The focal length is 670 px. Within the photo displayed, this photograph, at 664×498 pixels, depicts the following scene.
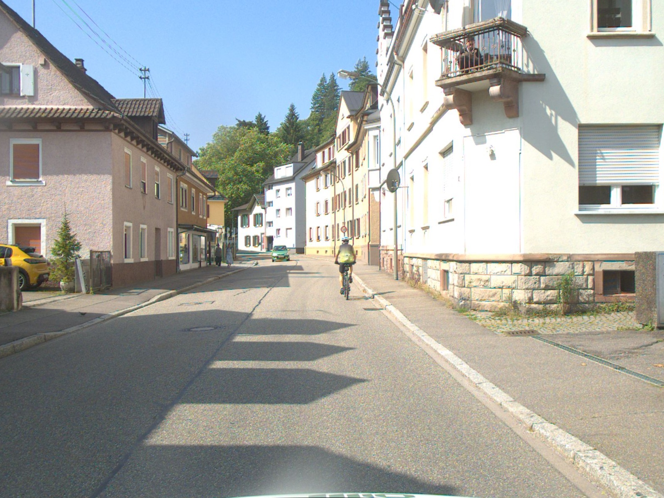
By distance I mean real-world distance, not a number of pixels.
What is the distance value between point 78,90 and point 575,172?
55.9 feet

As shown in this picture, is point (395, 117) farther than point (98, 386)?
Yes

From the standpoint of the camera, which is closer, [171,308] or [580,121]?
[580,121]

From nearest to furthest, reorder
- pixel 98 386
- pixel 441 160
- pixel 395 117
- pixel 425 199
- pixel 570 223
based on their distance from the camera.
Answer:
pixel 98 386 → pixel 570 223 → pixel 441 160 → pixel 425 199 → pixel 395 117

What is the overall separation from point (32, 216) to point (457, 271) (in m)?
15.4

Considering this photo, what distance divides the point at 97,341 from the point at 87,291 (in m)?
9.74

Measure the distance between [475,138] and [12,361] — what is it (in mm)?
10049

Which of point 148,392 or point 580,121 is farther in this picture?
point 580,121

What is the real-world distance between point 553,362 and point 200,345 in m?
5.20

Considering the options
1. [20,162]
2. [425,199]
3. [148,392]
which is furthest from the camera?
[20,162]

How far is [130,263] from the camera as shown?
1007 inches

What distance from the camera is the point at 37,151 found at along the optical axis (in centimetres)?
2316

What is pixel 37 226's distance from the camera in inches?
914

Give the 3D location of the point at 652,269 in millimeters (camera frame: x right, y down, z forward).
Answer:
(5247, 313, 11036)

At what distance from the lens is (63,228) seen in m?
21.3

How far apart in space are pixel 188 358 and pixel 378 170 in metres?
28.6

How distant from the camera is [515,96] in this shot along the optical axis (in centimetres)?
1385

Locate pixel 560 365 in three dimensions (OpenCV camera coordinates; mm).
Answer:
(2812, 1368, 8286)

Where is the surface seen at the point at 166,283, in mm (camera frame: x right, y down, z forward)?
(-6753, 1335, 27273)

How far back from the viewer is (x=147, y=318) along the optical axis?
15.5 meters

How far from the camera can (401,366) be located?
8.68 metres

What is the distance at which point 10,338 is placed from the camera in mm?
11452

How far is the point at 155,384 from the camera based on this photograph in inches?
294
